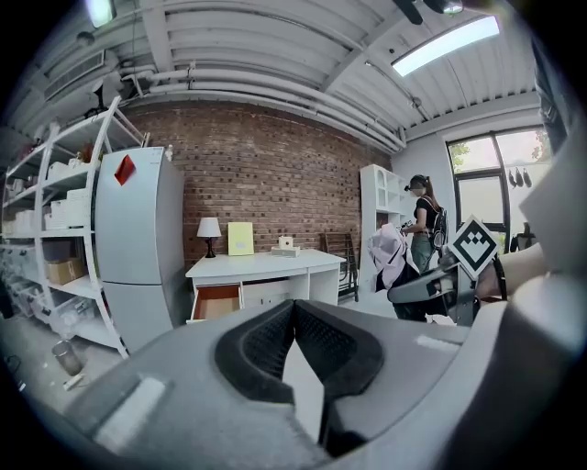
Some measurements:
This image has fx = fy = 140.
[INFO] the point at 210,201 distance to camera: 1.225 m
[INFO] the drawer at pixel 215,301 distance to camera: 0.837 m
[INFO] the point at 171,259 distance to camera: 0.809 m
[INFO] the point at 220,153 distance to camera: 1.223 m
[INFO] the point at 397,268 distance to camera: 0.200 m
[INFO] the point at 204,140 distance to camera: 1.145 m
